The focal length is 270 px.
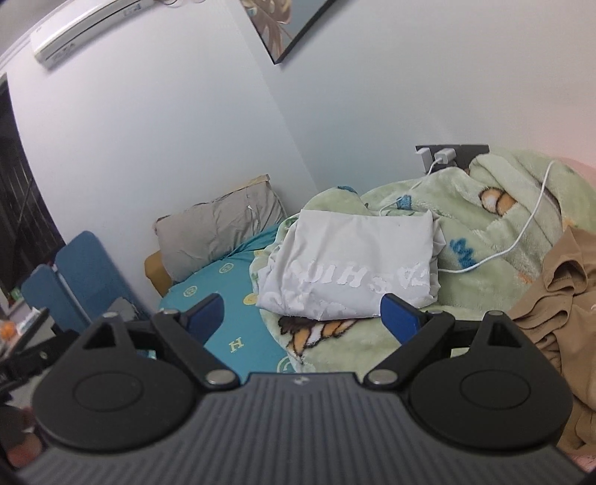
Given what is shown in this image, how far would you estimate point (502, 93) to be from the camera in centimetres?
40.3

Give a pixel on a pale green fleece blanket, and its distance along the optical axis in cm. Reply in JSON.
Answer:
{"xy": [484, 209], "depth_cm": 38.9}

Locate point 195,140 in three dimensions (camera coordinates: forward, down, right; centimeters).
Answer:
(138.3, -49.3, -58.8)

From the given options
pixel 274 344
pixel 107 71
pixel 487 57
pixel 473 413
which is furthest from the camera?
pixel 107 71

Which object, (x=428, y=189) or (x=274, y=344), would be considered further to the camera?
(x=274, y=344)

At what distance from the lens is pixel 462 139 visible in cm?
57.7

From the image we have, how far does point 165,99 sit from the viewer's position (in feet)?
4.18

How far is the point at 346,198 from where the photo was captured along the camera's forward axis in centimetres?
58.2

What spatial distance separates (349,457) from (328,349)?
34.5cm

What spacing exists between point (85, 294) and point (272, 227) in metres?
1.22

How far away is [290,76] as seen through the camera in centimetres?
115.3

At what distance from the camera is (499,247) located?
0.32m

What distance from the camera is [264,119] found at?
4.870ft

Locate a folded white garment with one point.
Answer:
[349, 261]

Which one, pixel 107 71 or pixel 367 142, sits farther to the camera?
pixel 107 71

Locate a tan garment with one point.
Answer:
[559, 298]

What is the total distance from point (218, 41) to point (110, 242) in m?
1.33

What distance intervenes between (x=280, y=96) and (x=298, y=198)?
601 mm

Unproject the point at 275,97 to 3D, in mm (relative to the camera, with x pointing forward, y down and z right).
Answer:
(1435, -748, -155)

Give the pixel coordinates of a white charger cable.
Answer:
[522,231]

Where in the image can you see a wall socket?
(471, 152)

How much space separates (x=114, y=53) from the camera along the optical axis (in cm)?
108.8
